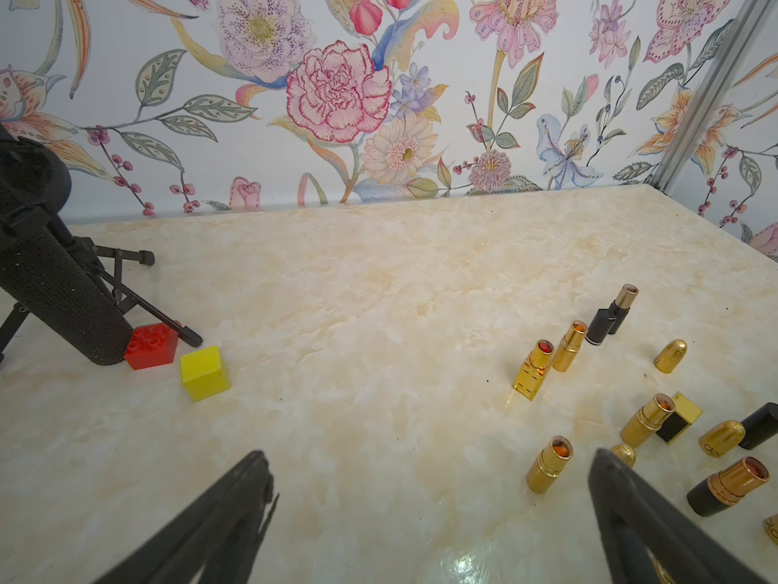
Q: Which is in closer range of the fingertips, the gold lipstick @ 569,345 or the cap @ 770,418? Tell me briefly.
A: The gold lipstick is the closer one.
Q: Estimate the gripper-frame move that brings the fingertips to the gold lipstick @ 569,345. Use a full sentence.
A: Move 14.3 cm to the right, 11.8 cm down and 21.3 cm forward.
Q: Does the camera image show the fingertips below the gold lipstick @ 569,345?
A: Yes.
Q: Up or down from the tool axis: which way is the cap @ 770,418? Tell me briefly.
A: Move the gripper down.
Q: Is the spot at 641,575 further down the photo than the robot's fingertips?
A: Yes.
